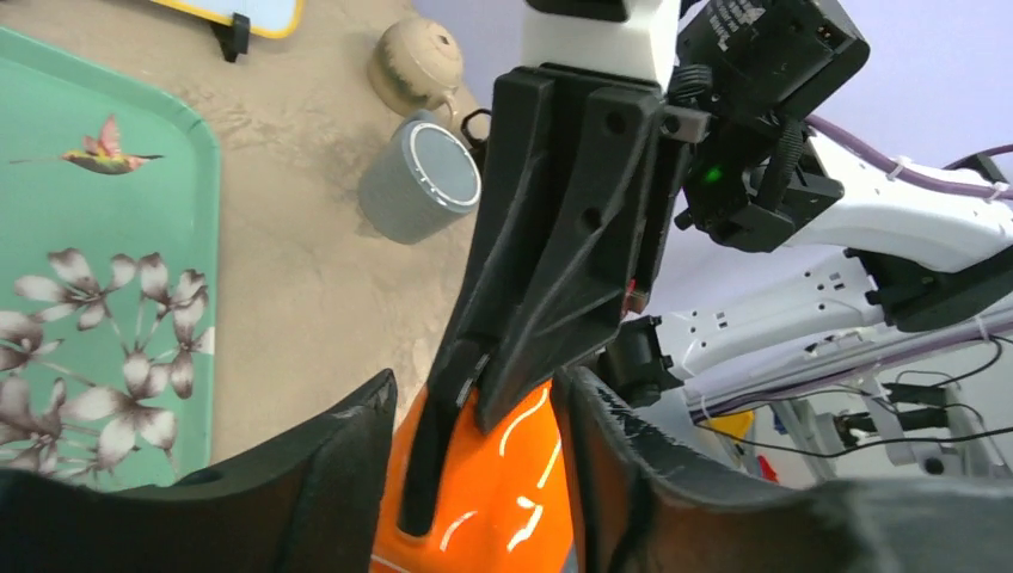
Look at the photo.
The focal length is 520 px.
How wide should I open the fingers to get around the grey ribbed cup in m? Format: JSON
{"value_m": 0.120}

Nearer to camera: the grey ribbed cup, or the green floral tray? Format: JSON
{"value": "green floral tray"}

